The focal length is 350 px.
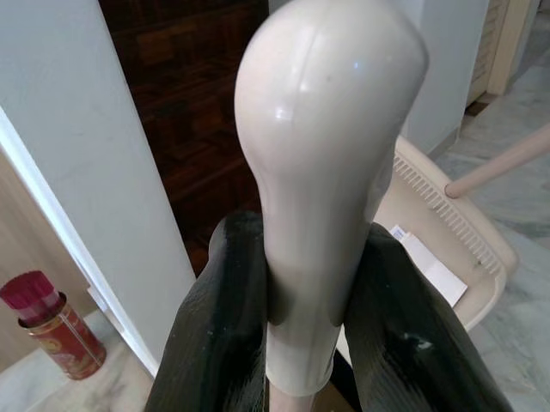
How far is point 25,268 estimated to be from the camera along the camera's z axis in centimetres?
91.4

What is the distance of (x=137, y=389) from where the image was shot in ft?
2.885

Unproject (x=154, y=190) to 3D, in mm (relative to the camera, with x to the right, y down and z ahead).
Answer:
(-203, -25, 564)

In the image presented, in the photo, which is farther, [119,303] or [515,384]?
[515,384]

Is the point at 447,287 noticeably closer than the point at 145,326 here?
Yes

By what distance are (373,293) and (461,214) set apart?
381 mm

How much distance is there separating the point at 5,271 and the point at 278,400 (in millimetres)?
1047

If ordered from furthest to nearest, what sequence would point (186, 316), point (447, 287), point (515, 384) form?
point (515, 384), point (447, 287), point (186, 316)

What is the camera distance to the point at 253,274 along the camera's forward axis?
0.067 meters

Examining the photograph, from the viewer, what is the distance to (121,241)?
556 mm

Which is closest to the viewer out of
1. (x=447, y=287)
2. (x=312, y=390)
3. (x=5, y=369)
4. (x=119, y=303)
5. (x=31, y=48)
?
(x=312, y=390)

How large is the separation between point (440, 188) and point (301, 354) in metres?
0.365

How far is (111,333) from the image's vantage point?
101.3 centimetres

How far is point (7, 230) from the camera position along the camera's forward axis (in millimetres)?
859

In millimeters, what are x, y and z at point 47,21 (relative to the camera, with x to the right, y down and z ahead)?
(-258, -205, 386)

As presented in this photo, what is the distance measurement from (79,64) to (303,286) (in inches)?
18.49

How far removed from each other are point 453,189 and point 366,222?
366 millimetres

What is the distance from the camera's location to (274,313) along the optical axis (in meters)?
0.084

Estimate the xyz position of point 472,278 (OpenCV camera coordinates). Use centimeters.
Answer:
(23.6, 8.9, 42.7)

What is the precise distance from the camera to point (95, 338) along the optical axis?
0.935m

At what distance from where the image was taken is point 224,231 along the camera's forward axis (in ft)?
0.262

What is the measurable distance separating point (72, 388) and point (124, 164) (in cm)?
73.0
